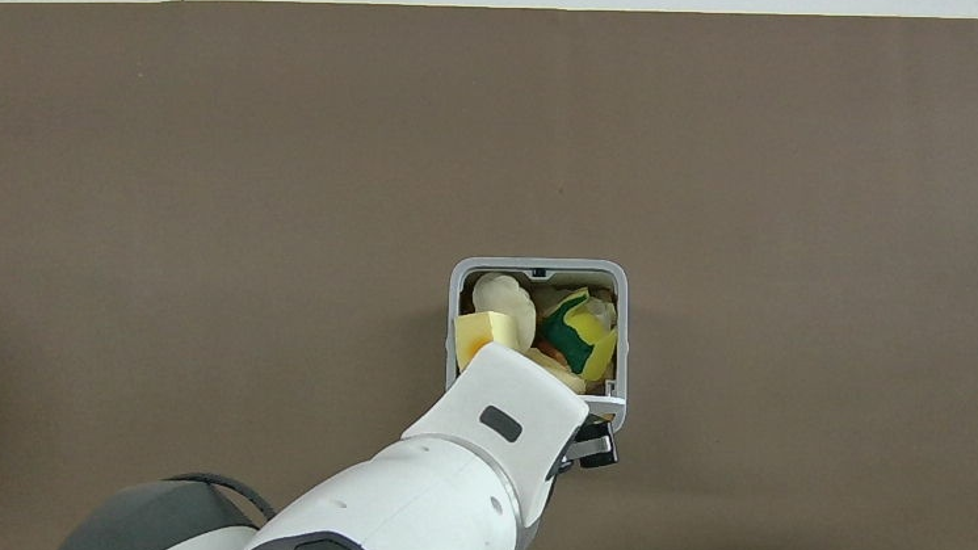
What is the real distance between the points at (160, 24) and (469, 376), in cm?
68.8
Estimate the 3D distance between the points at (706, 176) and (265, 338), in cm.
46.8
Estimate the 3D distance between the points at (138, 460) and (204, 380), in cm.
9.6
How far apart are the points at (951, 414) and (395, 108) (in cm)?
63.3
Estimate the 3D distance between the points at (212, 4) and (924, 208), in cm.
75.4
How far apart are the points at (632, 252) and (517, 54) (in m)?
0.24
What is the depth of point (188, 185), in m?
0.90
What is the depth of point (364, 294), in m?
0.89
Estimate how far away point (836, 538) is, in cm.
85.9
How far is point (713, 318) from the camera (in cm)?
89.0
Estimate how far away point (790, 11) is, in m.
0.94
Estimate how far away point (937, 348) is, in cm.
88.8
